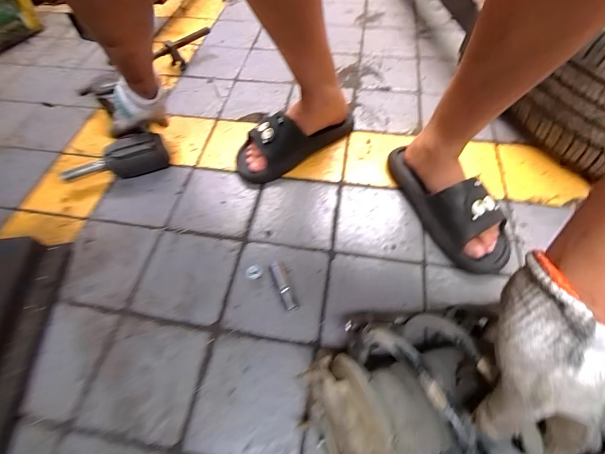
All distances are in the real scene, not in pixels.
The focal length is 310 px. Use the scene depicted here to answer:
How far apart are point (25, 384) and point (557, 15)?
2.577 ft

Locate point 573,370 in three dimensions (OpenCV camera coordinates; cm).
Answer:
(17.0, 9.0, 19.3)

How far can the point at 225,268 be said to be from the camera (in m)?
0.52

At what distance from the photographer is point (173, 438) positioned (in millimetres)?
406

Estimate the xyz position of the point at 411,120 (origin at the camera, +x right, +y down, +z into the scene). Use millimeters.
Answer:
(243, -237, 687)

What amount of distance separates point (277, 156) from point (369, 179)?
185 mm

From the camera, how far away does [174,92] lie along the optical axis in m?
0.77

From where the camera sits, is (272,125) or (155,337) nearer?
(155,337)

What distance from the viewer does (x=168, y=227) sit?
1.846 feet

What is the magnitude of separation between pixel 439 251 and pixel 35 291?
67.0 centimetres

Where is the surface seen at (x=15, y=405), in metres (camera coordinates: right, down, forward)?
(-0.407, 0.254, 0.436)

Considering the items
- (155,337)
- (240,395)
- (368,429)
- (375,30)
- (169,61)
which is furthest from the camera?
(375,30)

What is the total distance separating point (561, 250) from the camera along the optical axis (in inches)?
8.10

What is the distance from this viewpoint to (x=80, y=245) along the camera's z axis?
0.56 m

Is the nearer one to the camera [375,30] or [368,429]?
[368,429]

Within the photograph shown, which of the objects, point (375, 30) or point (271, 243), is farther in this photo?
point (375, 30)

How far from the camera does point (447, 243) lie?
1.666 ft

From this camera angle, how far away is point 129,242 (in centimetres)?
54.9

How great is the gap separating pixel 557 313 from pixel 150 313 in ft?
1.67

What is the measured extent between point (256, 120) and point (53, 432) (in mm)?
643

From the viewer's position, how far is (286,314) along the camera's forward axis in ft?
1.55

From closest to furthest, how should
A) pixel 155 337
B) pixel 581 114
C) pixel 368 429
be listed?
1. pixel 368 429
2. pixel 155 337
3. pixel 581 114

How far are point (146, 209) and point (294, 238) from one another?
0.29 metres
